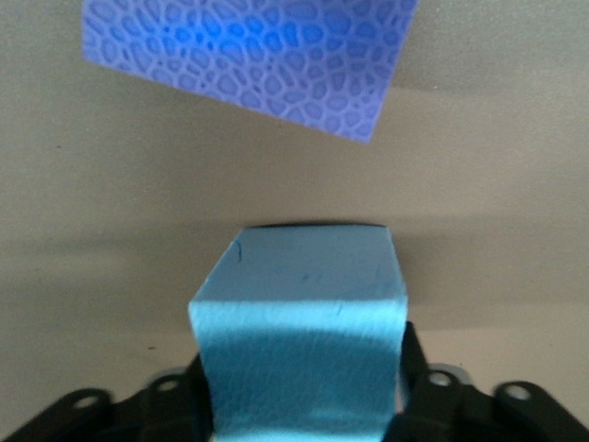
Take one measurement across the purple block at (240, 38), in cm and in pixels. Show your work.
True span ~ 6.1 cm
Edges: (82, 38), (404, 38)
Apparent span = 404 - 82 = 322 px
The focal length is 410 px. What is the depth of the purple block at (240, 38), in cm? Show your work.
Depth = focal length * true span / apparent span = 410 * 6.1 / 322 = 7.8 cm
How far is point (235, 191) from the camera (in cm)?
17.4
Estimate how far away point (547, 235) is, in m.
0.178
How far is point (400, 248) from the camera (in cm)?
18.4
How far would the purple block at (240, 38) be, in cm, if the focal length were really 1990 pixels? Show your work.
Depth = focal length * true span / apparent span = 1990 * 6.1 / 322 = 37.7 cm
